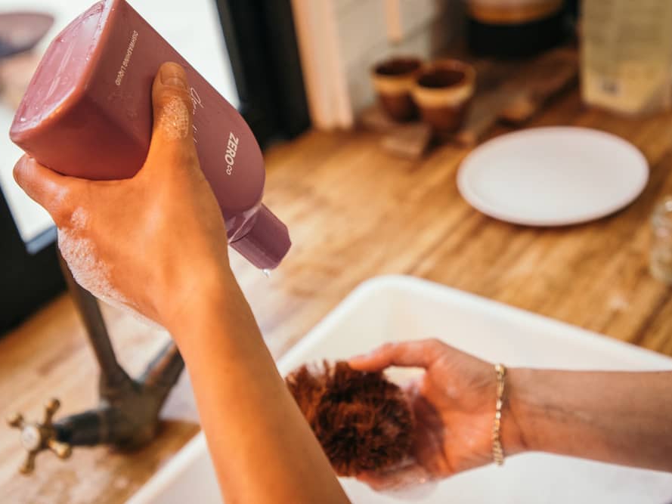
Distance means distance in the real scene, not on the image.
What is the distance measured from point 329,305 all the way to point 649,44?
68 cm

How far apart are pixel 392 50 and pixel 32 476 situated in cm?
98

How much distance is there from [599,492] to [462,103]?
678 mm

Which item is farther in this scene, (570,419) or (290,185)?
(290,185)

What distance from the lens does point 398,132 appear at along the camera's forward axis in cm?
124

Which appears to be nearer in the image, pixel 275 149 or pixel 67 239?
pixel 67 239

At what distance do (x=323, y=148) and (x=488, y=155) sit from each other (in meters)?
0.30

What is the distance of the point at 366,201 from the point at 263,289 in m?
0.25

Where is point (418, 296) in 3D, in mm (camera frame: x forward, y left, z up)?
(851, -97, -53)

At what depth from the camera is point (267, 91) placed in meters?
1.28

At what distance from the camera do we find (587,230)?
99 cm

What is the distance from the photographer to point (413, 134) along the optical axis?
1222mm

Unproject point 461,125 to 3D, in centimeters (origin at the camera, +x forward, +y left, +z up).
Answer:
(122, -21, 21)

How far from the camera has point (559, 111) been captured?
1.29m

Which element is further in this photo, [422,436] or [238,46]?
[238,46]

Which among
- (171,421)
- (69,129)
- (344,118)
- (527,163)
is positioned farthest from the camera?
(344,118)

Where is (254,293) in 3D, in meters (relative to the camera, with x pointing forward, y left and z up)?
(0.98, 0.11, -0.06)

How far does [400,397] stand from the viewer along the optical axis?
0.64 m

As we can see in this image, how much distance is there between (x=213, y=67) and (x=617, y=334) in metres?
0.81

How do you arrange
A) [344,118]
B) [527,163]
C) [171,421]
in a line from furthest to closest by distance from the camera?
[344,118]
[527,163]
[171,421]

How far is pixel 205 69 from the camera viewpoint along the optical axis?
125 centimetres

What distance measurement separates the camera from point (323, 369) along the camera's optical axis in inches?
25.3

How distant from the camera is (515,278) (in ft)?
3.04
